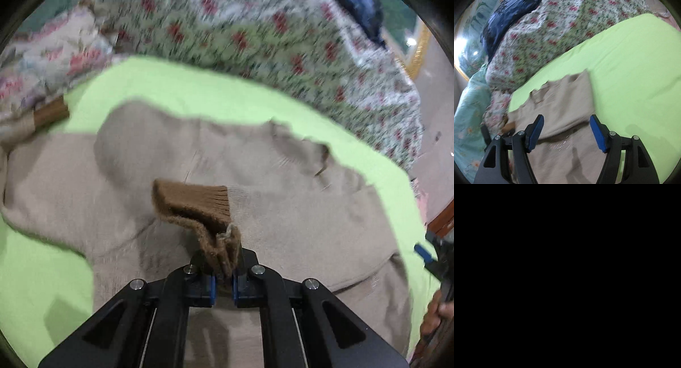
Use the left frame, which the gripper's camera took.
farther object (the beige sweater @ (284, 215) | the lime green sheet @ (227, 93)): The lime green sheet.
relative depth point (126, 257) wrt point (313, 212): -97 mm.
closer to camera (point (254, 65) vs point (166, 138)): Point (166, 138).
